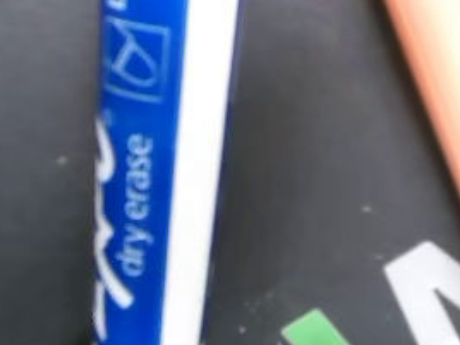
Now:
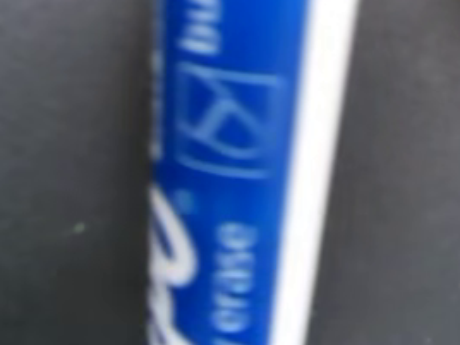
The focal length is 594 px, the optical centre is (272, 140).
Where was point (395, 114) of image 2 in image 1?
[304, 71]
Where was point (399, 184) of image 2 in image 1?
[309, 127]
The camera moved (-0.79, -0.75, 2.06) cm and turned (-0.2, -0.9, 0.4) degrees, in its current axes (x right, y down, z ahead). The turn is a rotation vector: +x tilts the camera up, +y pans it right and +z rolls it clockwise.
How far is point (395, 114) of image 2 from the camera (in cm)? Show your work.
Same point in image 1: (304, 71)
Lens distortion: small
Without the rotation = (304, 71) rotated by (0.2, 0.9, -0.4) degrees = (313, 69)
Disparity in x = 313 - 395 = -82 px
Pixels from centre = 313 - 272 = 41 px
Depth = (focal length × move right - pixels from centre × move ahead) / disparity = (594 × (-0.79) - 41 × 2.06) / (-82) = (-469.26 - 84.46) / (-82) = -553.72 / (-82) = 6.8 cm
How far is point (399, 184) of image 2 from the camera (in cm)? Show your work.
Same point in image 1: (309, 127)
Lens distortion: small
Without the rotation = (309, 127) rotated by (0.2, 0.9, -0.4) degrees = (318, 125)
Disparity in x = 318 - 399 = -81 px
Pixels from centre = 318 - 272 = 46 px
Depth = (focal length × move right - pixels from centre × move ahead) / disparity = (594 × (-0.79) - 46 × 2.06) / (-81) = (-469.26 - 94.76) / (-81) = -564.02 / (-81) = 7.0 cm
